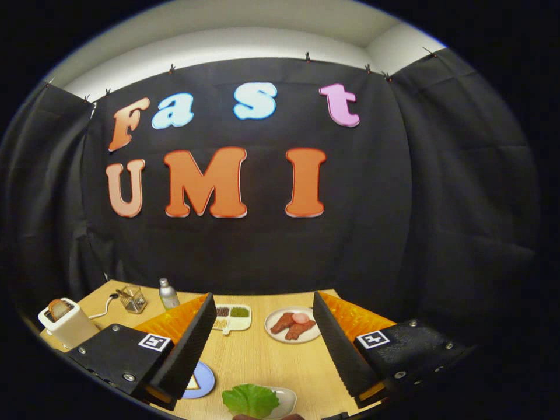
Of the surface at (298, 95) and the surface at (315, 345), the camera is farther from the surface at (298, 95).
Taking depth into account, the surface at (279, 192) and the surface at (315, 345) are 63.4cm apart.
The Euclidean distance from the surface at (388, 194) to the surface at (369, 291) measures 54.2cm.
